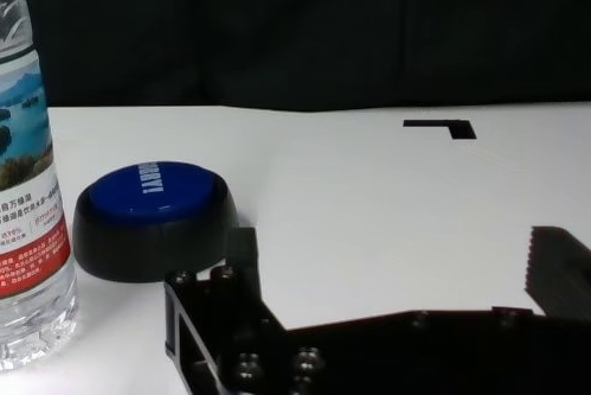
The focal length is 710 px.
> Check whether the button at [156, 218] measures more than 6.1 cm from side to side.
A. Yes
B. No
A
